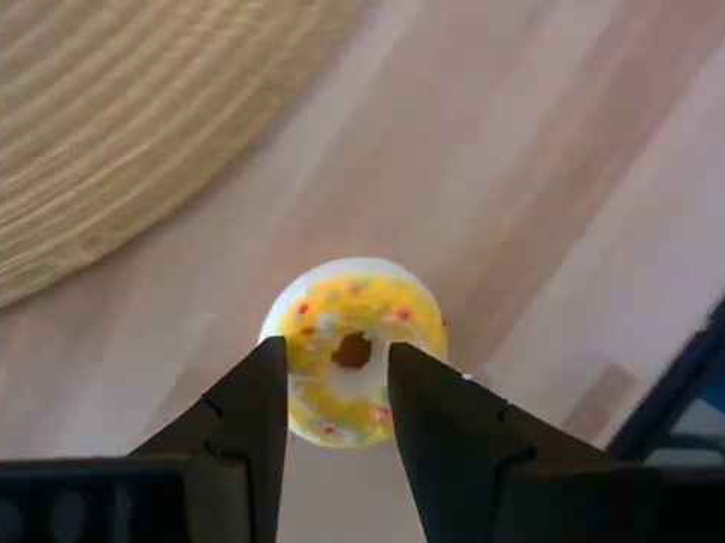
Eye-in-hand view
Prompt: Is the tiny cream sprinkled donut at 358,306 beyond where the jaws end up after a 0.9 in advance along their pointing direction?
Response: No.

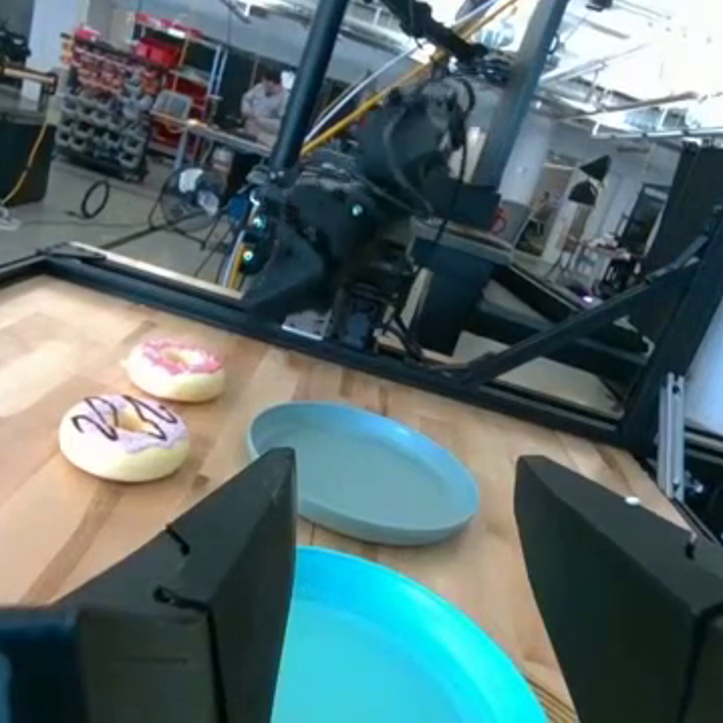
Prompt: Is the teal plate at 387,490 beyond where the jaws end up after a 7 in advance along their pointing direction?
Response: Yes.

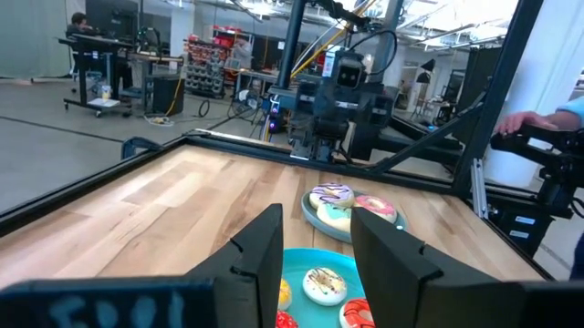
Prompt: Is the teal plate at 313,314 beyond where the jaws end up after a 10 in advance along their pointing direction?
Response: No.

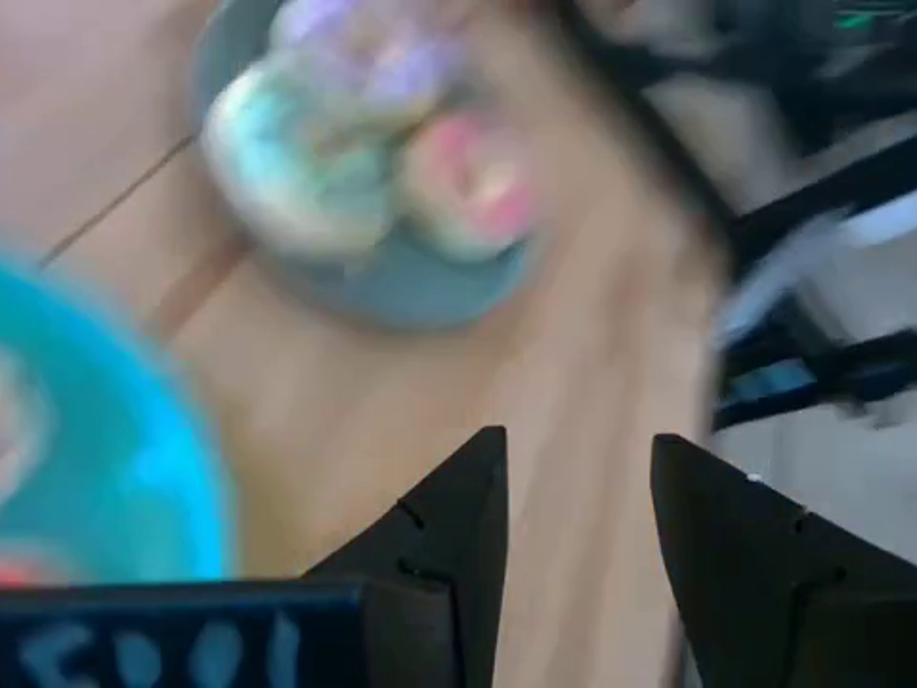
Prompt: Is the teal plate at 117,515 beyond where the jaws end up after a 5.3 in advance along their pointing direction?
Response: No.

